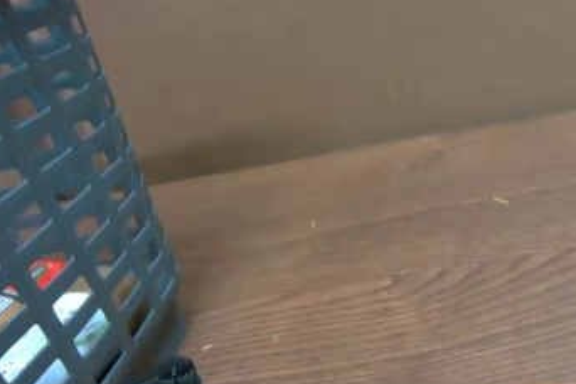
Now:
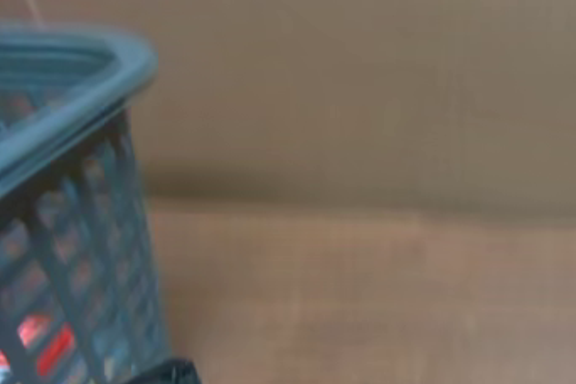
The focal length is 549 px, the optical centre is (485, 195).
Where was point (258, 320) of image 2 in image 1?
[277, 245]
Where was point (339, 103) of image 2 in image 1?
[324, 29]
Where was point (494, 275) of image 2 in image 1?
[519, 159]
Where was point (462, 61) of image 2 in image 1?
out of view
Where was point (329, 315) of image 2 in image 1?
[349, 226]
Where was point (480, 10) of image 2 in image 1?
out of view
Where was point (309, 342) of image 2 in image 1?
[330, 251]
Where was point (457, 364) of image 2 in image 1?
[491, 235]
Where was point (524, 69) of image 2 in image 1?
out of view
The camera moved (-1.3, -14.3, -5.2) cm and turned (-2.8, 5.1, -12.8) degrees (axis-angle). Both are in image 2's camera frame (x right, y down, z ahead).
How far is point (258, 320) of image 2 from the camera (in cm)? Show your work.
Match in image 1: (277, 245)
Lens distortion: small
Corrected for the turn = (277, 245) rotated by (2.8, -5.1, 12.8) degrees = (216, 165)
Disparity in y = 165 - 320 = -155 px
Pixels from centre = 165 - 195 = -30 px
Depth = (focal length × move down - pixels from centre × move ahead) / disparity = (549 × (-14.3) - (-30) × (-5.2)) / (-155) = (-7850.7 - 156) / (-155) = -8006.7 / (-155) = 51.7 cm
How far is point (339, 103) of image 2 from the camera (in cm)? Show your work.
Match in image 1: (324, 29)
Lens distortion: small
Corrected for the turn = (324, 29) rotated by (2.8, -5.1, 12.8) degrees = (313, -45)
Disparity in y = -45 - 103 = -148 px
Pixels from centre = -45 - 195 = -240 px
Depth = (focal length × move down - pixels from centre × move ahead) / disparity = (549 × (-14.3) - (-240) × (-5.2)) / (-148) = (-7850.7 - 1248) / (-148) = -9098.7 / (-148) = 61.5 cm
